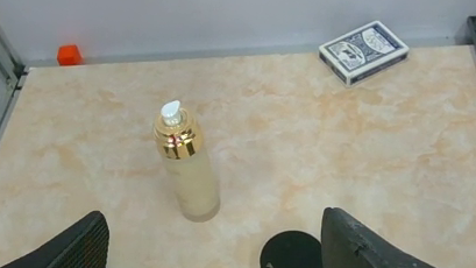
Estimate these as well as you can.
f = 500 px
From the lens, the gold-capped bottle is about 43.2 centimetres away.
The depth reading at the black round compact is 46.9 centimetres.
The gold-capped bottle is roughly 4.0 centimetres across.
